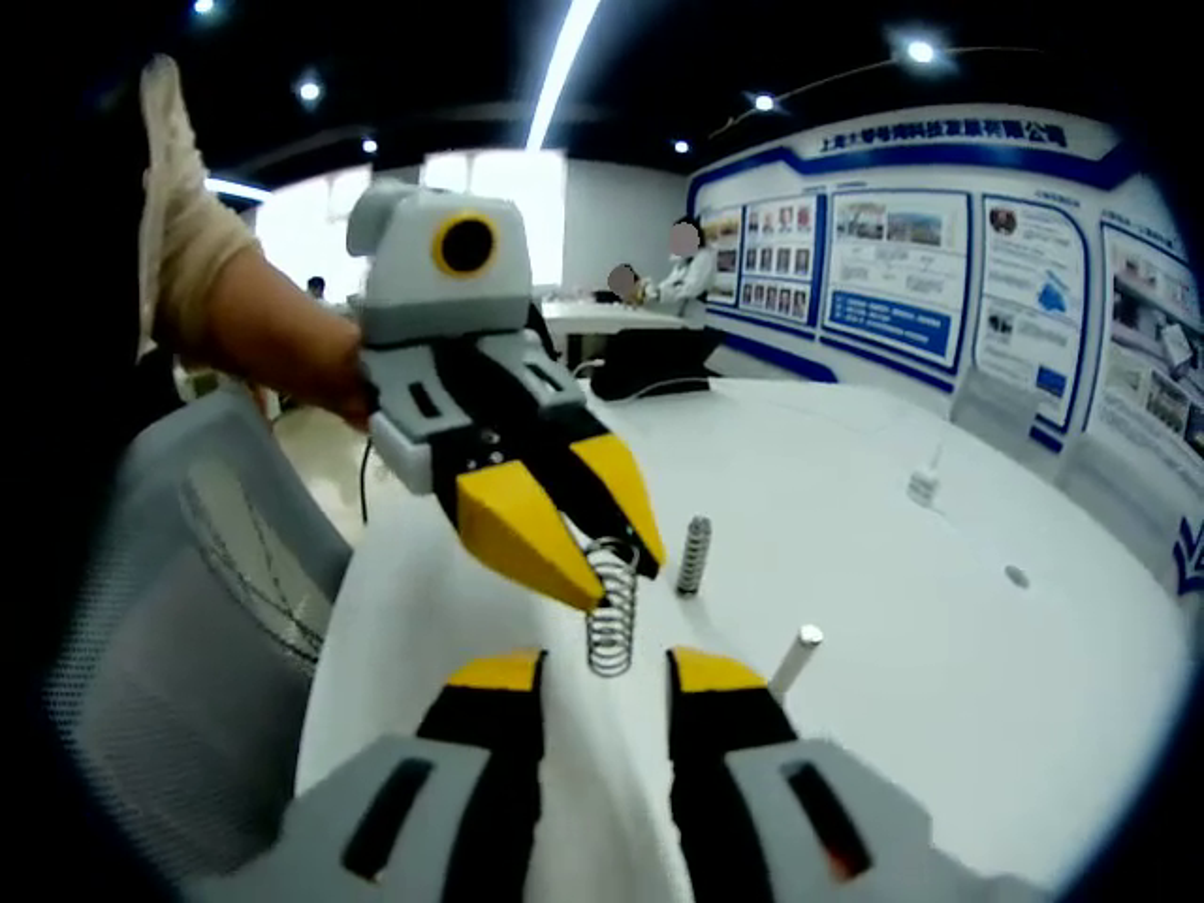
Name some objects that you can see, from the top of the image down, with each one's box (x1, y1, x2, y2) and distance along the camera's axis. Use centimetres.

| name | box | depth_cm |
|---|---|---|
| blue white wall poster | [824, 190, 969, 372] | 170.2 |
| blue white wall poster | [739, 196, 818, 325] | 277.1 |
| blue white wall poster | [700, 207, 741, 307] | 350.2 |
| white cylindrical rod | [768, 625, 824, 704] | 14.6 |

